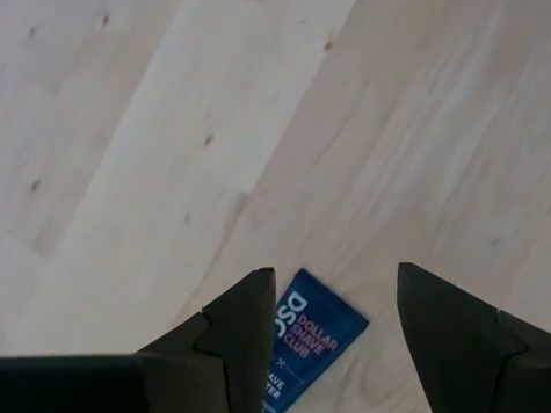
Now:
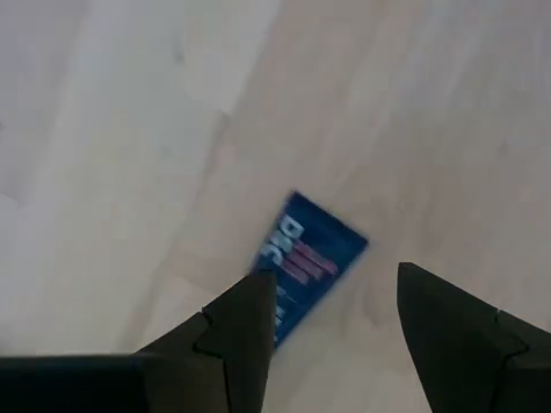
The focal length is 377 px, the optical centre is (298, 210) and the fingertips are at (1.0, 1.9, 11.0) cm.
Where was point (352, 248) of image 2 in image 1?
[351, 326]
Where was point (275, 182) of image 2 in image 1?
[285, 256]
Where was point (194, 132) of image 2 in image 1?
[214, 207]
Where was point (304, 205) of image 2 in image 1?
[310, 282]
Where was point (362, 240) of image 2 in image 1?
[363, 320]
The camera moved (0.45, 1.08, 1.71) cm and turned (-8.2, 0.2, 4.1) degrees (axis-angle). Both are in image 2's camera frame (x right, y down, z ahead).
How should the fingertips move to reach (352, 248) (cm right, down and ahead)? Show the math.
In image 1: (351, 326)
Lens distortion: small
Without the rotation = (351, 326) rotated by (8.2, -0.2, -4.1) degrees = (354, 265)
Disparity in y = 265 - 248 = 17 px
Pixels from centre = 265 - 210 = 55 px
Depth = (focal length * move down - pixels from centre * move ahead) / disparity = (377 * 1.08 - 55 * 1.71) / 17 = (407.16 - 94.05) / 17 = 313.11 / 17 = 18.4 cm
Right of the camera = (x - centre x) * depth / focal length = (352 - 298) * 18.4 / 377 = 2.6 cm
Down from the camera = (y - centre y) * depth / focal length = (248 - 210) * 18.4 / 377 = 1.9 cm
From the fingertips = (right, down, depth) - fingertips = (2.6, 1.9, 18.4) - (1.0, 1.9, 11.0) = (1.6, 0.0, 7.4) cm
Between the fingers? no
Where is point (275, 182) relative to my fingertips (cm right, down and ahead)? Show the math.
In image 1: (285, 256)
Lens distortion: small
Without the rotation = (285, 256) rotated by (8.2, -0.2, -4.1) degrees = (285, 203)
Disparity in y = 203 - 182 = 21 px
Pixels from centre = 203 - 210 = -7 px
Depth = (focal length * move down - pixels from centre * move ahead) / disparity = (377 * 1.08 - (-7) * 1.71) / 21 = (407.16 - (-11.97)) / 21 = 419.13 / 21 = 20.0 cm
Right of the camera = (x - centre x) * depth / focal length = (275 - 298) * 20.0 / 377 = -1.2 cm
Down from the camera = (y - centre y) * depth / focal length = (182 - 210) * 20.0 / 377 = -1.5 cm
From the fingertips = (right, down, depth) - fingertips = (-1.2, -1.5, 20.0) - (1.0, 1.9, 11.0) = (-2.2, -3.4, 9.0) cm
Between the fingers? no
